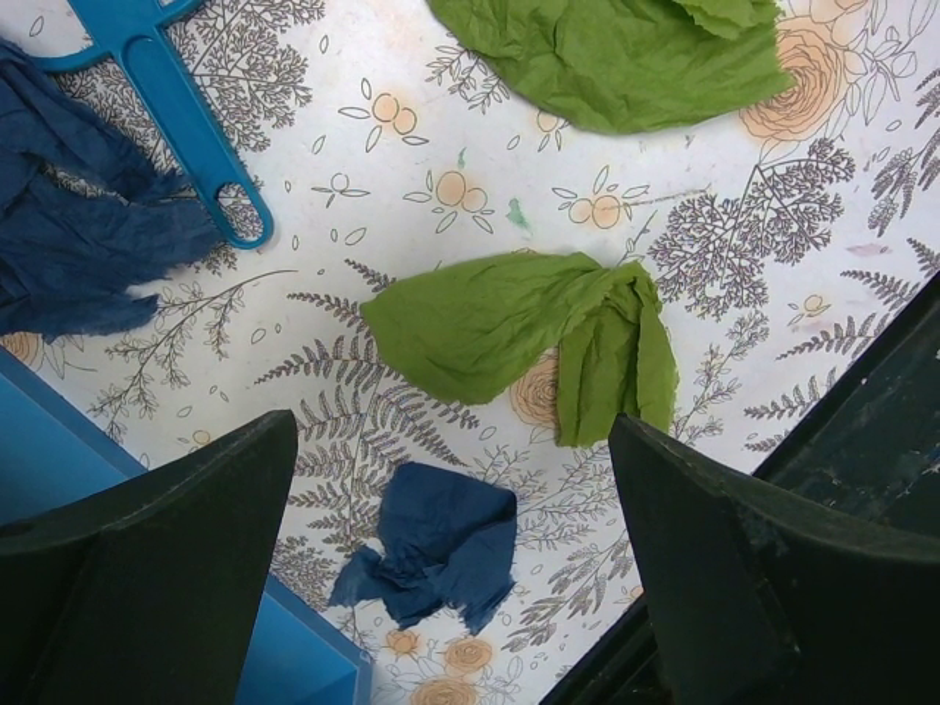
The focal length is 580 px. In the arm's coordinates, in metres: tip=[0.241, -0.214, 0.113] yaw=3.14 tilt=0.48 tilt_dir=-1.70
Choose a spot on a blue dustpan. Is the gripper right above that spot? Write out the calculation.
Blue dustpan: at (125, 28)
Spot straight below the gripper: (443, 329)
Error right in the image ≈ -0.103 m
Error up in the image ≈ 0.102 m
Image right, in the arm's axes = (cos(yaw), sin(yaw)) = (cos(3.14), sin(3.14)) = (-1.000, 0.002)
Image up, in the arm's axes = (-sin(yaw), cos(yaw)) = (-0.002, -1.000)
Move = error right · image right + error up · image up = -0.103 · (-1.000, 0.002) + 0.102 · (-0.002, -1.000) = (0.103, -0.102) m
Target = tip + move = (0.241, -0.214) + (0.103, -0.102) = (0.344, -0.316) m
Length of the move = √(0.103² + (-0.102)²) = 0.145 m
Lined up (within 0.02 m)? 0.145 ≥ 0.02, so no
